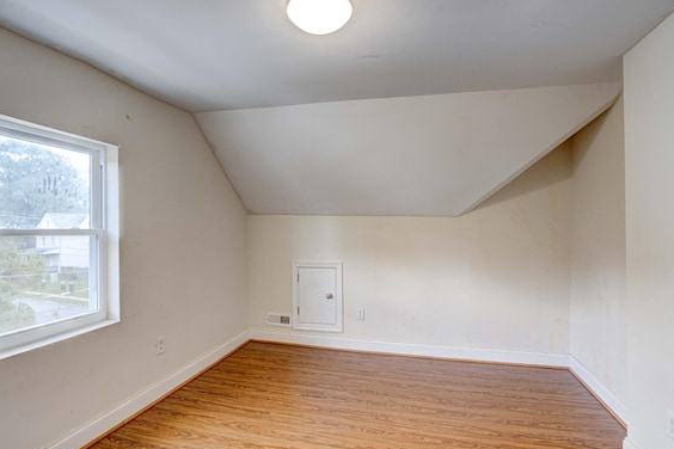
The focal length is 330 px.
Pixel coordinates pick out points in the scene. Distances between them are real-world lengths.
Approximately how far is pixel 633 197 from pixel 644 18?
0.83 metres

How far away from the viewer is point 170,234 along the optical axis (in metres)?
2.54

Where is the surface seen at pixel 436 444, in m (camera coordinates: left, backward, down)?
(-0.58, -1.88, 1.28)

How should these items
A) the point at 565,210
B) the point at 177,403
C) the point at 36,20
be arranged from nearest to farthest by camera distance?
the point at 36,20
the point at 177,403
the point at 565,210

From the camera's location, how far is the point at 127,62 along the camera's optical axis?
190 centimetres

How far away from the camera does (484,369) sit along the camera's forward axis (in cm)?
289

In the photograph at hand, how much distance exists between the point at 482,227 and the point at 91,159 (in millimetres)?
3074

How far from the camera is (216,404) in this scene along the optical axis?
7.65ft

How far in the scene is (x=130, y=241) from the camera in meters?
2.20

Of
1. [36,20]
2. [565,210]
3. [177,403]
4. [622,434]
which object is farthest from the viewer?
[565,210]

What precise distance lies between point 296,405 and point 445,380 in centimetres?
123

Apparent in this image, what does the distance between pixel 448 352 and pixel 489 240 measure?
3.69 feet

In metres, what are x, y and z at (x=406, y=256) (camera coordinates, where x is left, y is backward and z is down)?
(-0.69, -3.26, 0.32)

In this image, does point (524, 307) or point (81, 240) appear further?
point (524, 307)

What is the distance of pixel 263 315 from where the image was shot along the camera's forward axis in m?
3.62

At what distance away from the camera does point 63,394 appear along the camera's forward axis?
1773 mm

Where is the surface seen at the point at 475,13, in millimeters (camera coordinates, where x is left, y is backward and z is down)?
(-591, -1450, -900)

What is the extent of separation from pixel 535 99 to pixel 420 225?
4.58 ft

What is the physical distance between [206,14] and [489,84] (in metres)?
1.70

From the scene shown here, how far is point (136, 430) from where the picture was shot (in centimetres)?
203

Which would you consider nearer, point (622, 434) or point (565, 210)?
point (622, 434)

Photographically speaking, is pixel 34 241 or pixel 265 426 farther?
pixel 265 426

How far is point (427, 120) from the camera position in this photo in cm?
245
